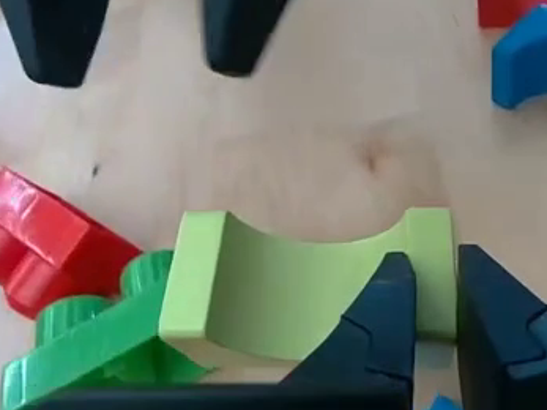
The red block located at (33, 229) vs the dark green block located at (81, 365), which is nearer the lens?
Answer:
the dark green block
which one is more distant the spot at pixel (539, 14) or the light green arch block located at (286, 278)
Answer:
the spot at pixel (539, 14)
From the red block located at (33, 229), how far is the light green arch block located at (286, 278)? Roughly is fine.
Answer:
120 millimetres
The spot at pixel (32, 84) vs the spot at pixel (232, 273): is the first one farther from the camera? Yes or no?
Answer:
yes
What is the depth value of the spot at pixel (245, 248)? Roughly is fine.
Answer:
121 millimetres
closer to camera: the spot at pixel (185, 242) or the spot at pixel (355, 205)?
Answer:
the spot at pixel (185, 242)
